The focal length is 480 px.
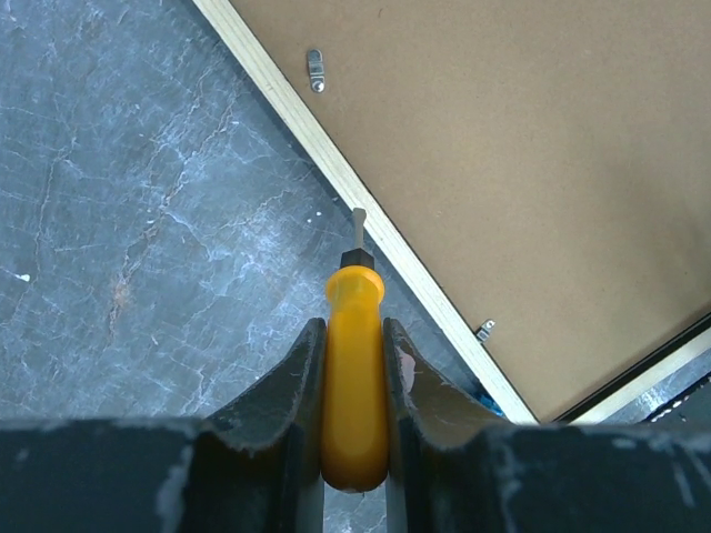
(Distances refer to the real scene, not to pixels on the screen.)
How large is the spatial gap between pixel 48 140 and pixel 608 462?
32.2cm

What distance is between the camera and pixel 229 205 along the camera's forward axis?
0.970 ft

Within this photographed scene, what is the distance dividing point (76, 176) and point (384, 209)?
183 mm

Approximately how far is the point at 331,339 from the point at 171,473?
89mm

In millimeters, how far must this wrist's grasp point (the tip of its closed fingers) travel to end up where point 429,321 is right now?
190

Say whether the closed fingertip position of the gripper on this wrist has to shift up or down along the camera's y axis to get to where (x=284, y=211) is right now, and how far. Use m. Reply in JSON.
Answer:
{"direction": "up", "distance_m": 0.053}

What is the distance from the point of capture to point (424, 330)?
1.093ft

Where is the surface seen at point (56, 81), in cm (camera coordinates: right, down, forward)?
(-16.6, -10.3, 26.7)

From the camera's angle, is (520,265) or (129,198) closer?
(129,198)

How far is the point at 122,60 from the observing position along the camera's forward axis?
267 mm

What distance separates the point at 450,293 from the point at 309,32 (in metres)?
0.18

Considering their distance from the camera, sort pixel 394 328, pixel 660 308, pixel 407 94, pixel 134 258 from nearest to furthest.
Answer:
1. pixel 394 328
2. pixel 407 94
3. pixel 134 258
4. pixel 660 308

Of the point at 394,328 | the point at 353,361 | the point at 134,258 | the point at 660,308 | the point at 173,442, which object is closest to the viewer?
the point at 173,442

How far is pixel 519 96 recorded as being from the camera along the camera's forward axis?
28.4 centimetres

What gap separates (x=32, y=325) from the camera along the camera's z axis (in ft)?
1.00

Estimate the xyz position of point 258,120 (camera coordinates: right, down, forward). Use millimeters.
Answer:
(-57, -86, 283)

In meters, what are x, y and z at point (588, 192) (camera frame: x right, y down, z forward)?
(0.150, -0.047, 0.305)

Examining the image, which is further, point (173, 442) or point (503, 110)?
point (503, 110)

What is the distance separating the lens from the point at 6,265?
0.959ft

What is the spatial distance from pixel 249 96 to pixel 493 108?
0.473 feet

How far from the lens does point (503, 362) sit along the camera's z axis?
338 millimetres

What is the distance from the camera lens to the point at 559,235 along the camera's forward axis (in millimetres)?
312

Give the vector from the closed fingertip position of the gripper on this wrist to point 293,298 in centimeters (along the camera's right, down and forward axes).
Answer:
(-4.1, 0.2, 16.8)

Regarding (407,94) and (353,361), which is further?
(407,94)

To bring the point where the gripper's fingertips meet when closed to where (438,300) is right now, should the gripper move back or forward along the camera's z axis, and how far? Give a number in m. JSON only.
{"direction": "forward", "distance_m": 0.159}

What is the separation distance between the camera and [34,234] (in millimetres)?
289

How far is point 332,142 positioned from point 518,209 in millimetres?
125
